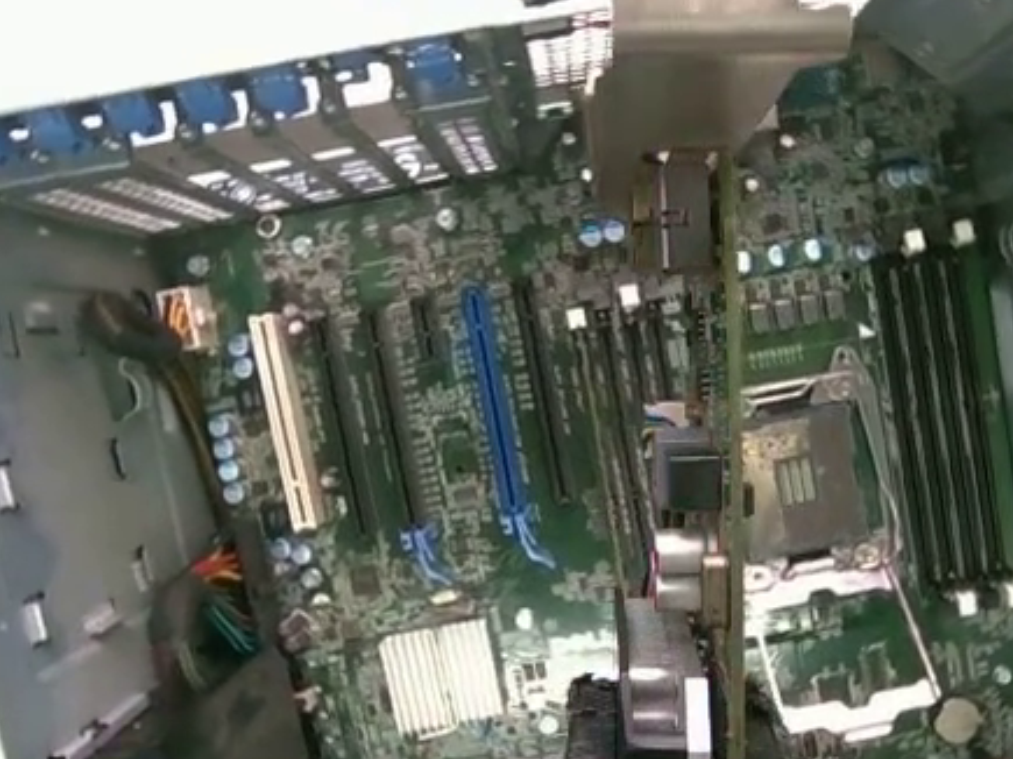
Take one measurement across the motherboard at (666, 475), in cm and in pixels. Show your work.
Real size ≈ 30.4 cm
Endpoints: (270, 560), (999, 404)
Size in the image = sqrt((999 - 270)^2 + (560 - 404)^2) = 746 px
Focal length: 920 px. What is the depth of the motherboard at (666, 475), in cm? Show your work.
Depth = focal length * real size / size in the image = 920 * 30.4 / 746 = 37.5 cm
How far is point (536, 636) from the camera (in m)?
0.38
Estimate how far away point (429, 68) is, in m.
0.24
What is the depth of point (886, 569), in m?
0.38
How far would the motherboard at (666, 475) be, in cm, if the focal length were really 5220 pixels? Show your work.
Depth = focal length * real size / size in the image = 5220 * 30.4 / 746 = 212.7 cm
